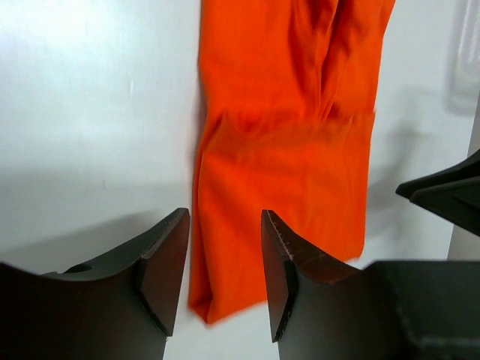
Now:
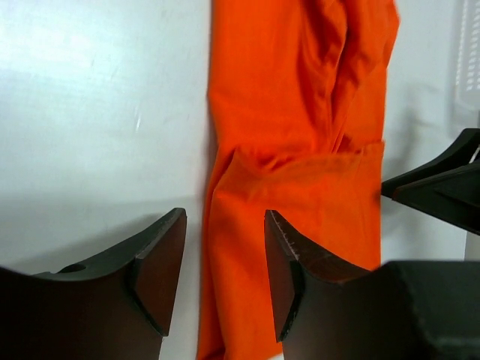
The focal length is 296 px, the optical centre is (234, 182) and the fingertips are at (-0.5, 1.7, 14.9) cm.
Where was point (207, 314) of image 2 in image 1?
[196, 263]
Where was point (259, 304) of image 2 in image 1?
[245, 259]
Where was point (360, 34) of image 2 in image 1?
[353, 1]
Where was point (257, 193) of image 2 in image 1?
[245, 158]
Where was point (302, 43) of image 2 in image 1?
[294, 10]
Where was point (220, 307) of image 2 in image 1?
[208, 259]
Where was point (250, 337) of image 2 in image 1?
[235, 286]
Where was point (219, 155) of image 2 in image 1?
[208, 118]
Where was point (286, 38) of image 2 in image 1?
[278, 5]
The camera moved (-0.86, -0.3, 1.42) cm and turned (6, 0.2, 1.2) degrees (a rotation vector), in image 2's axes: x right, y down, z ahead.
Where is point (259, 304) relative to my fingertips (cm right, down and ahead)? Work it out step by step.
In image 1: (245, 259)
Lens distortion: small
Without the rotation = (245, 259) rotated by (-6, -0.2, -1.2) degrees = (246, 293)
Shift in x = 246 − 259 = -13 px
Pixels from centre = 246 − 234 = 12 px
Depth = (focal length × move right − pixels from centre × move ahead) ÷ shift = (296 × (-0.86) − 12 × 1.42) ÷ (-13) = (-254.56 − 17.04) ÷ (-13) = -271.6 ÷ (-13) = 20.9 cm
Right of the camera = (x − centre x) × depth ÷ focal length = (259 − 234) × 20.9 ÷ 296 = 1.8 cm
Down from the camera = (y − centre y) × depth ÷ focal length = (304 − 182) × 20.9 ÷ 296 = 8.6 cm
Offset = (right, down, depth) − fingertips = (1.8, 8.6, 20.9) − (-0.5, 1.7, 14.9) = (2.3, 6.9, 6.0) cm
Would closing now pinch that exact spot? no
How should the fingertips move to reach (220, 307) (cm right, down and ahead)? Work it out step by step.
In image 1: (208, 259)
Lens distortion: small
Without the rotation = (208, 259) rotated by (-6, -0.2, -1.2) degrees = (208, 294)
Shift in y = 294 − 307 = -13 px
Pixels from centre = 294 − 182 = 112 px
Depth = (focal length × move down − pixels from centre × move ahead) ÷ shift = (296 × (-0.3) − 112 × 1.42) ÷ (-13) = (-88.8 − 159.04) ÷ (-13) = -247.84 ÷ (-13) = 19.1 cm
Right of the camera = (x − centre x) × depth ÷ focal length = (220 − 234) × 19.1 ÷ 296 = -0.9 cm
Down from the camera = (y − centre y) × depth ÷ focal length = (307 − 182) × 19.1 ÷ 296 = 8.1 cm
Offset = (right, down, depth) − fingertips = (-0.9, 8.1, 19.1) − (-0.5, 1.7, 14.9) = (-0.4, 6.4, 4.2) cm
Would closing now pinch that exact spot? no
